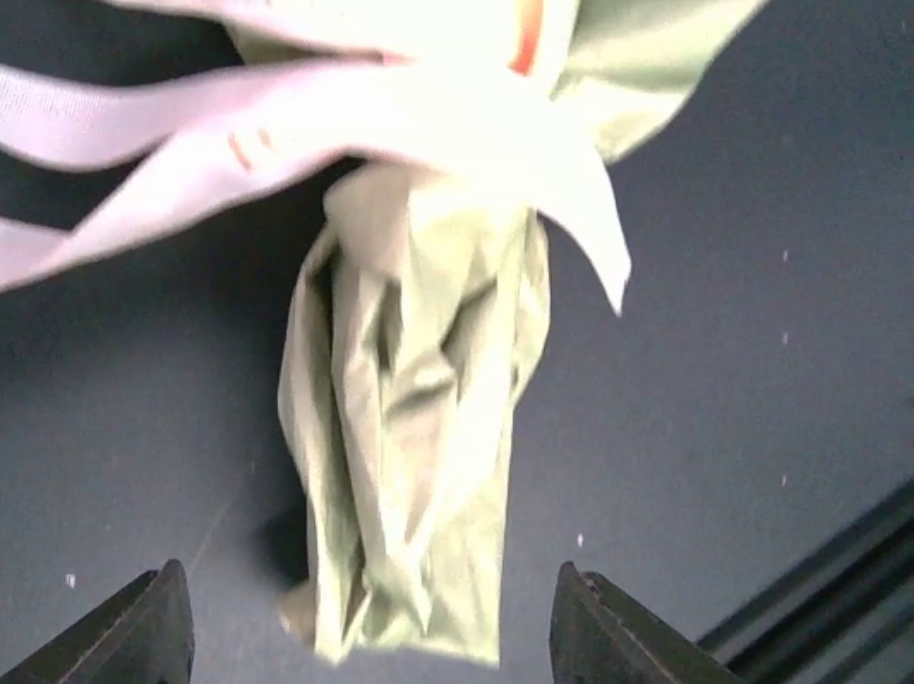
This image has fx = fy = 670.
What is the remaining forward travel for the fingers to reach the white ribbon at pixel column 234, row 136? around 9 centimetres
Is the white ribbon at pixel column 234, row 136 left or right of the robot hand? left
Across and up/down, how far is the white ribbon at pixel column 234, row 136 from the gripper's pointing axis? 3 centimetres left / 5 centimetres up
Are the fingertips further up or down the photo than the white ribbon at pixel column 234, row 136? down
